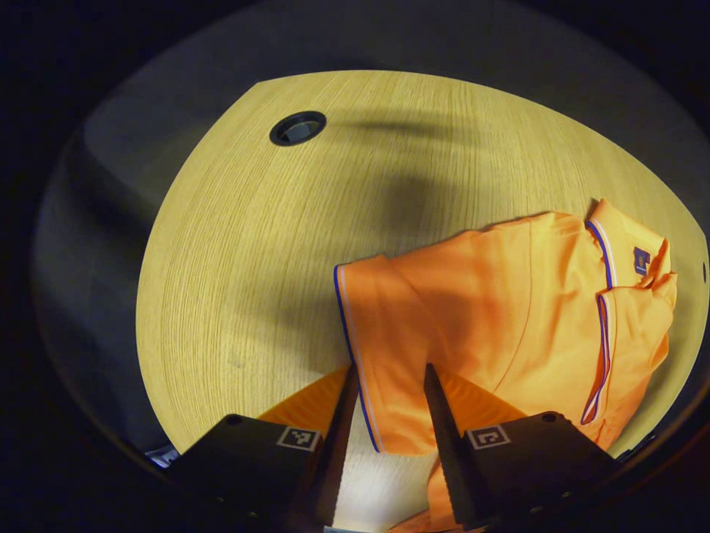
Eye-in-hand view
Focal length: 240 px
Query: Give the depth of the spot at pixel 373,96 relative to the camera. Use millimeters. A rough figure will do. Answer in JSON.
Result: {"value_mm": 188}
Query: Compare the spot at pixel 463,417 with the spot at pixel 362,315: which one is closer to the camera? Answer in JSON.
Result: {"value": "spot at pixel 463,417"}
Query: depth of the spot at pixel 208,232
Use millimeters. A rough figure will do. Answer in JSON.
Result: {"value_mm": 184}
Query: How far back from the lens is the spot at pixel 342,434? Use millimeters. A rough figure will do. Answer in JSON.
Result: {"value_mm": 82}
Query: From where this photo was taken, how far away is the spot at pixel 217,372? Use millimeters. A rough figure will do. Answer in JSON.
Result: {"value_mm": 160}
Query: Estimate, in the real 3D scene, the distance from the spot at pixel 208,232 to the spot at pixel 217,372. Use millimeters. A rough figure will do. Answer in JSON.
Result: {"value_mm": 138}
